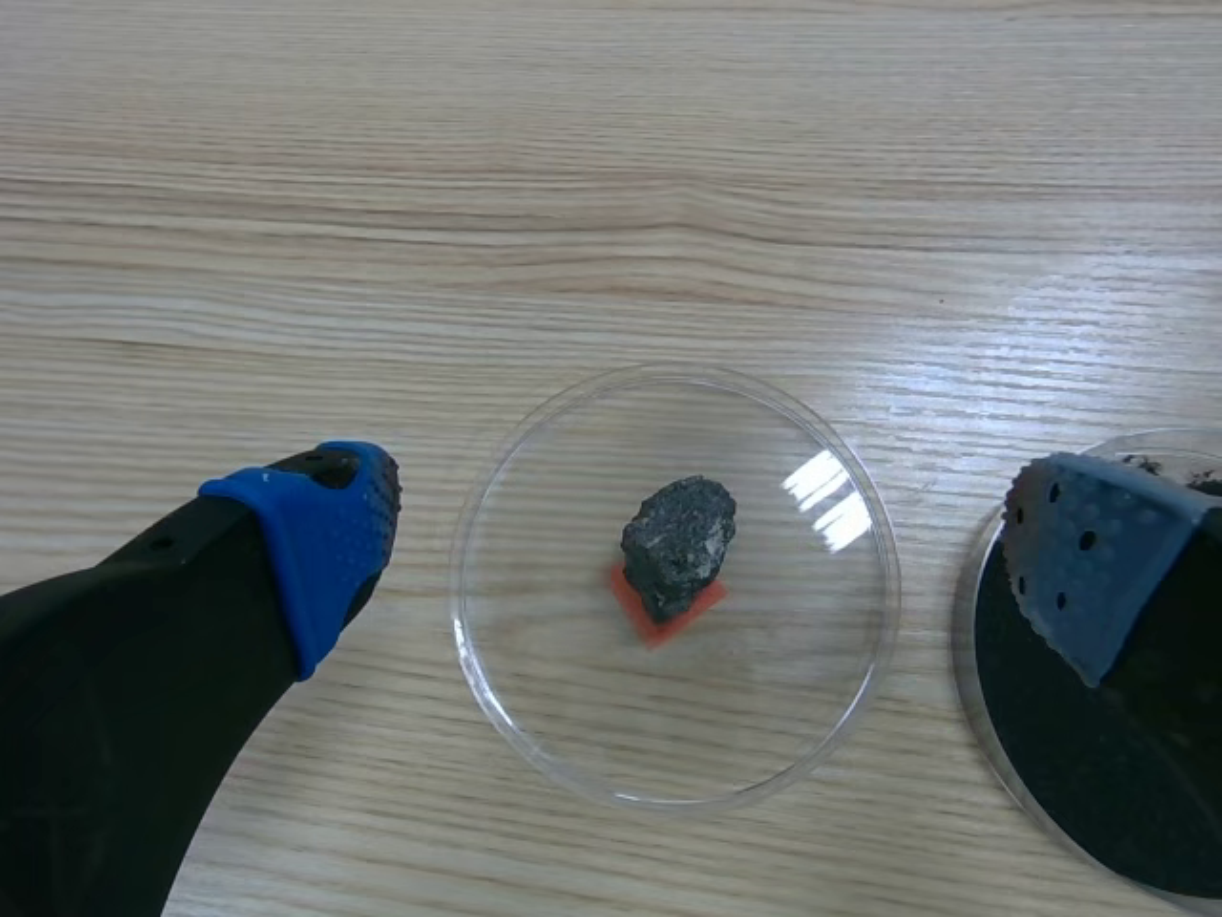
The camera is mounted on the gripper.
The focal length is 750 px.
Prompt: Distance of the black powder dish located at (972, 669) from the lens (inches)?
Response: 6.1 in

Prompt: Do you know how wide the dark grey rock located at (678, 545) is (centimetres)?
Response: 2.9 cm

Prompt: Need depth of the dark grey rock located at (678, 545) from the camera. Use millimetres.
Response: 150 mm

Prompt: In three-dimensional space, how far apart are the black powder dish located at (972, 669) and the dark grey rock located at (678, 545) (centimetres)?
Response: 6.7 cm

